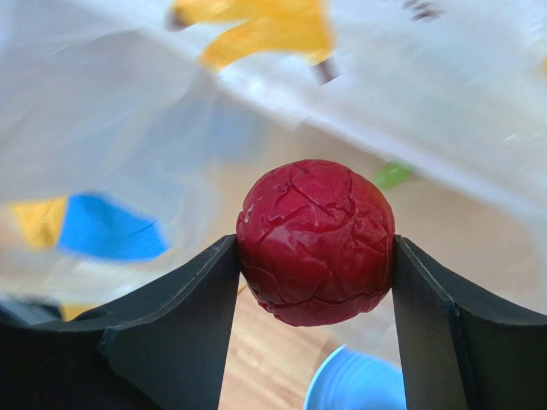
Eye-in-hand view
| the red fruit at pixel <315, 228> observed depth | 12 centimetres |
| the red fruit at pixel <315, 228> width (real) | 6 centimetres |
